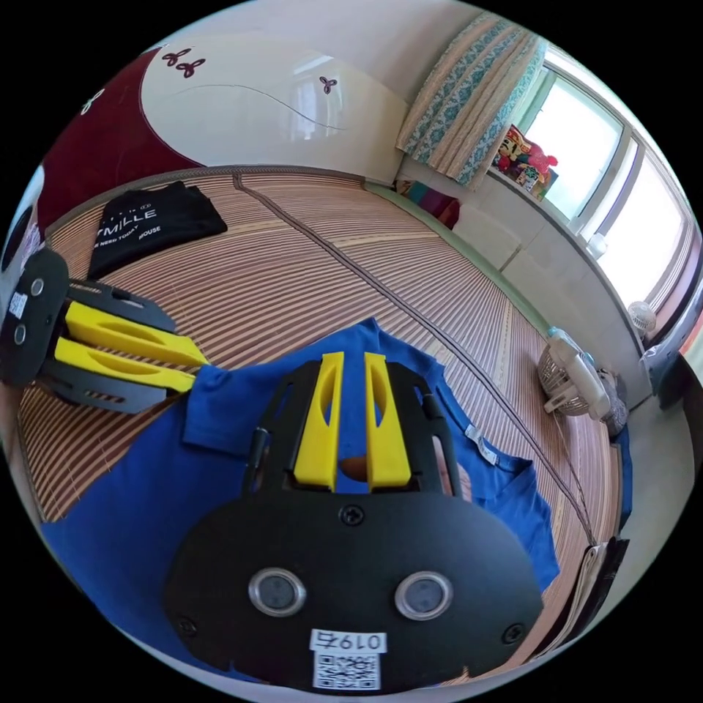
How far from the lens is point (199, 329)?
0.271m

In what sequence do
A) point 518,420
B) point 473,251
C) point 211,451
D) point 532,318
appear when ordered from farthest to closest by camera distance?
point 473,251 → point 532,318 → point 518,420 → point 211,451

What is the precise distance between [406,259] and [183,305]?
68.4cm

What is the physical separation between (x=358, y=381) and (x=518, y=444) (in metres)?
0.431

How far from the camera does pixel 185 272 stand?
323mm

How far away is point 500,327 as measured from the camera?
684mm

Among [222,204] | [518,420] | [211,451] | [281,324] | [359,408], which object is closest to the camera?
[211,451]

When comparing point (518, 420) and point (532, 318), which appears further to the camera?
point (532, 318)

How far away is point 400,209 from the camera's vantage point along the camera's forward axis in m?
1.163

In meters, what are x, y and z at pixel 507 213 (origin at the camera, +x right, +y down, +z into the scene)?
(1.177, -1.108, 1.062)

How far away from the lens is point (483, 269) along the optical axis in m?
1.112

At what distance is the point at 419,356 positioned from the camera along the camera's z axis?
14.28 inches

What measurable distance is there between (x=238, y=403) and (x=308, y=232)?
1.887ft

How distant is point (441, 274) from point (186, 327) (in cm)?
82.2

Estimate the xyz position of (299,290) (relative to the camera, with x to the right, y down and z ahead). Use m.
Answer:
(-0.112, -0.141, 0.401)

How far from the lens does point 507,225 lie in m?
1.115

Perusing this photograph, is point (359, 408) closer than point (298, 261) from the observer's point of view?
Yes

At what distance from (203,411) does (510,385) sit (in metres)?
0.692

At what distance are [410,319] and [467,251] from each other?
118.9cm

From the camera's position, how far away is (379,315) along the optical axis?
0.434m

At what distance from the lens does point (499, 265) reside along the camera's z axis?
1.292 m

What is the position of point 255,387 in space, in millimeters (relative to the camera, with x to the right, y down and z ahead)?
(-119, 34, 229)

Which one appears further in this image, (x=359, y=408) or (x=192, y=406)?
(x=359, y=408)
